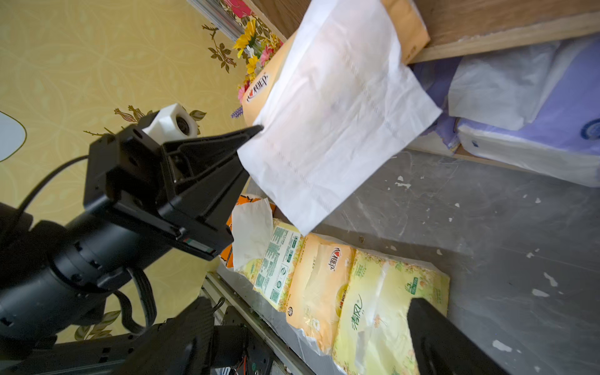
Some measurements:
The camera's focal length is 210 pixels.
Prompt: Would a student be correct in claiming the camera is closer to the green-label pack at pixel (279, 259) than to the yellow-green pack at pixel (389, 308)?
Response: no

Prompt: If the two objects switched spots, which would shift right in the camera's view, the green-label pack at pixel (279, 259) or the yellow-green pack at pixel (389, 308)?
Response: the green-label pack

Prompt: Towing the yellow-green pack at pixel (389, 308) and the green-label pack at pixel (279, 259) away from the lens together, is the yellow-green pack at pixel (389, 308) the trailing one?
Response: yes

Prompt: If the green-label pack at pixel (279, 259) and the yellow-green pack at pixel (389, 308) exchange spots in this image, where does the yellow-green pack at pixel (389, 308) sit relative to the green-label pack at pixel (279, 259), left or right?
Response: left

